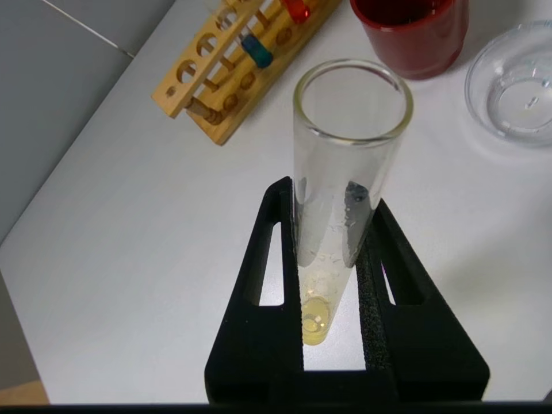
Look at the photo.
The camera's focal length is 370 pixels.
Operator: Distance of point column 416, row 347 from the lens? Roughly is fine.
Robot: 7 cm
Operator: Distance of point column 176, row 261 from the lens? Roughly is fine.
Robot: 43 cm
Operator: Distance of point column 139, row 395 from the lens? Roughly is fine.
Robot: 42 cm
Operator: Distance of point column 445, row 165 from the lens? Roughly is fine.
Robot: 30 cm
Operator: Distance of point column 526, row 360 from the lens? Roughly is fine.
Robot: 26 cm
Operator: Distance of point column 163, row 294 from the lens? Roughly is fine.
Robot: 43 cm
